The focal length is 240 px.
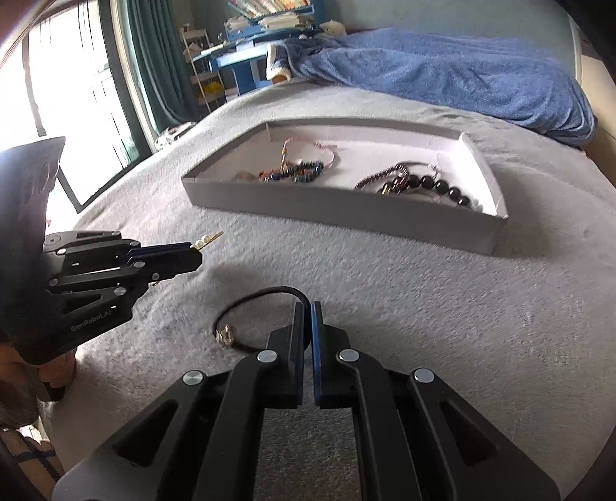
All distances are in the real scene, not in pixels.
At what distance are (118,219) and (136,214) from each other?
0.135 feet

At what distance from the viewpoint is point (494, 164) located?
0.802ft

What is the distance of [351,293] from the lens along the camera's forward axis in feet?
0.458

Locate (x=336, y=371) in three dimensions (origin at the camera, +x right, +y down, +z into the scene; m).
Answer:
(0.010, 0.039, 0.071)

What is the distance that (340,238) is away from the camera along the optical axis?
173mm

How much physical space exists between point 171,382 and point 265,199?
0.497ft

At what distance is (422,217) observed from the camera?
0.472ft

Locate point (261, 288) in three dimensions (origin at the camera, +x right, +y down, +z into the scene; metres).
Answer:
(-0.028, 0.023, 0.151)

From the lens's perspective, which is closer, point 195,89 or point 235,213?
point 235,213

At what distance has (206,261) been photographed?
0.581 ft

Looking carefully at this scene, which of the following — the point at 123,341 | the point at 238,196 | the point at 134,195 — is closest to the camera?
the point at 123,341

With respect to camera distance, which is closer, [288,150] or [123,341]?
[123,341]

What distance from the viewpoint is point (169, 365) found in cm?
11.5

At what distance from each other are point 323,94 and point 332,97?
0.230 feet

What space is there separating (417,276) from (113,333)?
0.749 feet

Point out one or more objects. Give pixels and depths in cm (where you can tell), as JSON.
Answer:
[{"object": "small gold charm", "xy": [225, 335], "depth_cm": 12.8}, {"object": "dark glossy round-bead bracelet", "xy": [443, 187]}]

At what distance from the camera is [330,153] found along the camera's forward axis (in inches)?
10.98

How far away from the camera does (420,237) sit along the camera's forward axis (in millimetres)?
157
